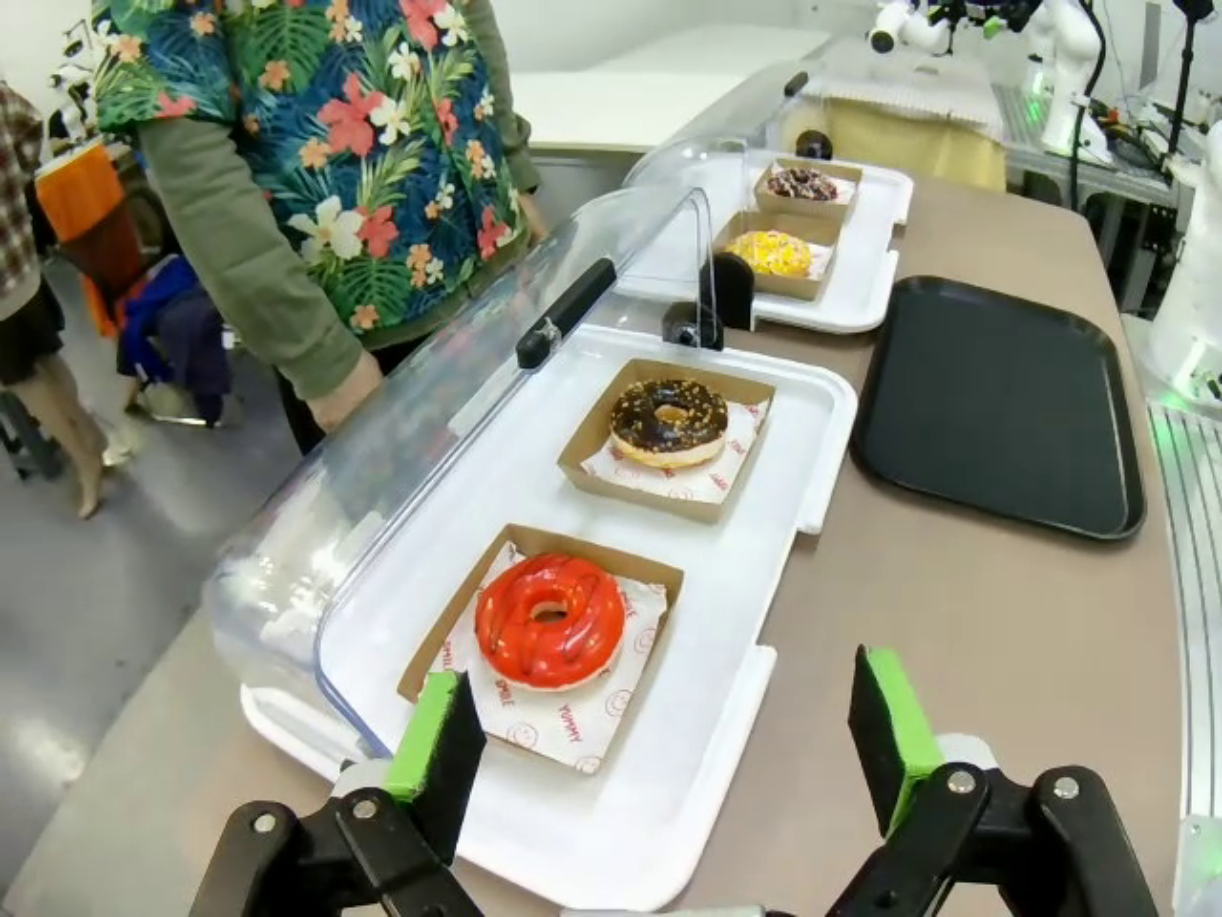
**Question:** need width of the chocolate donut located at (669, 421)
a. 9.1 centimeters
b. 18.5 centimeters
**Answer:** a.

